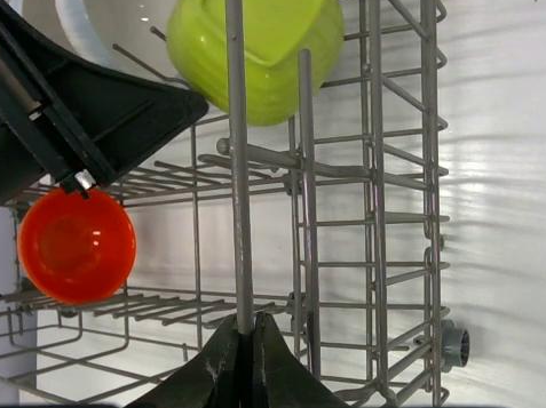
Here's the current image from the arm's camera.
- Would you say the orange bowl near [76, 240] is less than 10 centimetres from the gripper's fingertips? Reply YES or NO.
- NO
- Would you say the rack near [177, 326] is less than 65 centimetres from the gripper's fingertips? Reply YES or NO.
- YES
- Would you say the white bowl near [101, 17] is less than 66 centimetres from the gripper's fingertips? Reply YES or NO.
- YES
